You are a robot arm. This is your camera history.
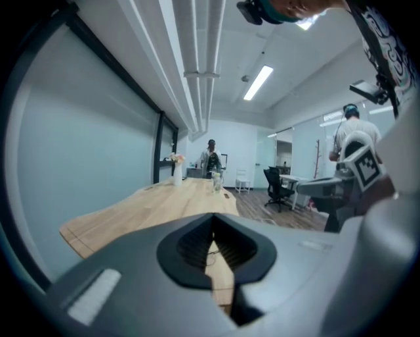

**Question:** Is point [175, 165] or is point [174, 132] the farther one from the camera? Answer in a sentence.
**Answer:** Of point [175, 165] and point [174, 132], the one with the larger depth is point [174, 132].

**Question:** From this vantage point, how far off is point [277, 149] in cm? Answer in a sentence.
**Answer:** The estimated depth of point [277, 149] from the camera is 357 centimetres.

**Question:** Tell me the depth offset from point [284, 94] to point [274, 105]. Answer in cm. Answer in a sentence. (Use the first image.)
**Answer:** From the viewpoint, point [274, 105] is farther than point [284, 94] by approximately 86 centimetres.

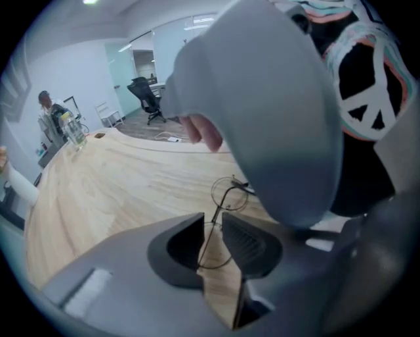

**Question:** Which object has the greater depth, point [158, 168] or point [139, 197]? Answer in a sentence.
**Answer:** Of point [158, 168] and point [139, 197], the camera is farther from point [158, 168].

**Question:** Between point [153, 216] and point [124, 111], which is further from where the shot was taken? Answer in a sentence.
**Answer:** Comparing point [124, 111] with point [153, 216], the object at greater depth is point [124, 111].

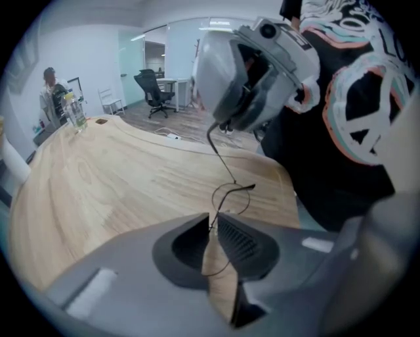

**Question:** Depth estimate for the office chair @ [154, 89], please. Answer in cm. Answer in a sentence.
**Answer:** The distance from the camera to the office chair @ [154, 89] is 141 centimetres.

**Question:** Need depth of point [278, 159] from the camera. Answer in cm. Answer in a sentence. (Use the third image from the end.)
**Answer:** From where the picture was taken, point [278, 159] is about 349 centimetres away.

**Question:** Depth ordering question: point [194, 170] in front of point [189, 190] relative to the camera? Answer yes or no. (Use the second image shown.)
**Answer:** no

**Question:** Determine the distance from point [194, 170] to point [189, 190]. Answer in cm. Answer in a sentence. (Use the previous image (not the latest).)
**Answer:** Point [194, 170] and point [189, 190] are 4 centimetres apart.

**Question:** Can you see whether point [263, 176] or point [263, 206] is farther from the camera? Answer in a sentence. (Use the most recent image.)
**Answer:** Of point [263, 176] and point [263, 206], the one sitting further away is point [263, 176].

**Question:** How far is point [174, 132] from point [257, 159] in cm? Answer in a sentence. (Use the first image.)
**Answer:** The distance of point [174, 132] from point [257, 159] is about 301 centimetres.

